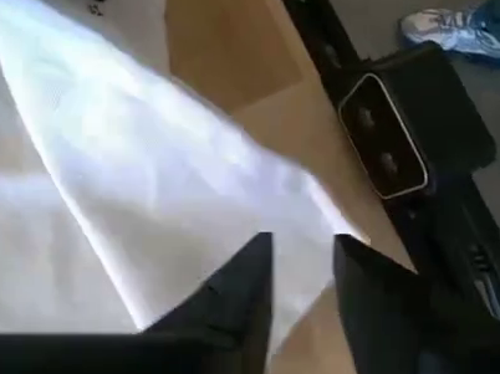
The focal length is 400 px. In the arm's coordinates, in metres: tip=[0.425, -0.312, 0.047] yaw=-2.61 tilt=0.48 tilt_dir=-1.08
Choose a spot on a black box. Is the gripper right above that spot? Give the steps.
Black box: at (398, 132)
Going straight down, the gripper lands at: (290, 249)
Gap right in the picture: about 0.033 m
Gap up in the picture: about 0.037 m
Picture right, in the arm's axes = (cos(yaw), sin(yaw)) = (cos(-2.61), sin(-2.61)) = (-0.862, -0.507)
Picture up, in the arm's axes = (-sin(yaw), cos(yaw)) = (0.507, -0.862)
Move = gap right * picture right + gap up * picture up = 0.033 * (-0.862, -0.507) + 0.037 * (0.507, -0.862) = (-0.010, -0.049) m
Goal = tip + move = (0.425, -0.312) + (-0.010, -0.049) = (0.415, -0.361) m
Length of the move = sqrt((-0.010)^2 + (-0.049)^2) = 0.050 m
Lined up (within 0.02 m)? 0.050 >= 0.02, so no
